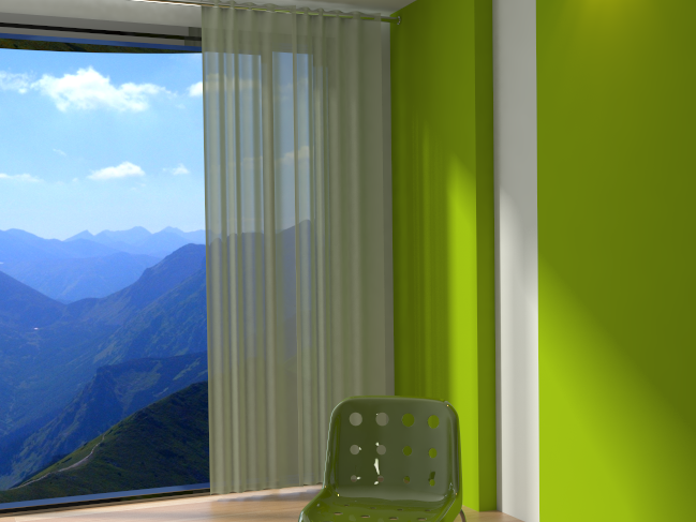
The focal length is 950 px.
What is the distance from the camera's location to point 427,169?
5101 mm

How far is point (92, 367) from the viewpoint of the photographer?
1075 centimetres

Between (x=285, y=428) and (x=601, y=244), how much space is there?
2056 mm

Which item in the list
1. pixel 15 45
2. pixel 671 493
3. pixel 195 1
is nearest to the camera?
pixel 671 493

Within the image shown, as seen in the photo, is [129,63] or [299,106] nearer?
[299,106]

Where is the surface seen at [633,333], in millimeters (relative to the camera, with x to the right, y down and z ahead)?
(1077, 278, 3661)

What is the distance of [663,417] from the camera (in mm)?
3518

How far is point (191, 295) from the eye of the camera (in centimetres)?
1094

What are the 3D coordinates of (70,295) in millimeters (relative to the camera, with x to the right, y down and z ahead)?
(-3171, 390, 10689)

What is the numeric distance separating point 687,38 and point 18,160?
861 centimetres

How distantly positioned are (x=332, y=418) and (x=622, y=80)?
1.70 m

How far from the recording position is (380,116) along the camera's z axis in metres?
5.28

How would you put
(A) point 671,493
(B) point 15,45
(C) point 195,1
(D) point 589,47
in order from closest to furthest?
1. (A) point 671,493
2. (D) point 589,47
3. (C) point 195,1
4. (B) point 15,45

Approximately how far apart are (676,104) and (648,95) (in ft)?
0.49

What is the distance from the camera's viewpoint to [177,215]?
10936 mm

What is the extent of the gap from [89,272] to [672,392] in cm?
837

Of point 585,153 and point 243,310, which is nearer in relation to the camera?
point 585,153

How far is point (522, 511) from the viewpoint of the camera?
14.8 feet

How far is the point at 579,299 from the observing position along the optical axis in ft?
13.0

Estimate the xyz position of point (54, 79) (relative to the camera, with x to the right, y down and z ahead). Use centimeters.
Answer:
(-332, -205, 1066)

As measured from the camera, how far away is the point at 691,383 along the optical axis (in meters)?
3.39

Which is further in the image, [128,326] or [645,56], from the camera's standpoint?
[128,326]

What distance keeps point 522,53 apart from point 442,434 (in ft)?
6.72
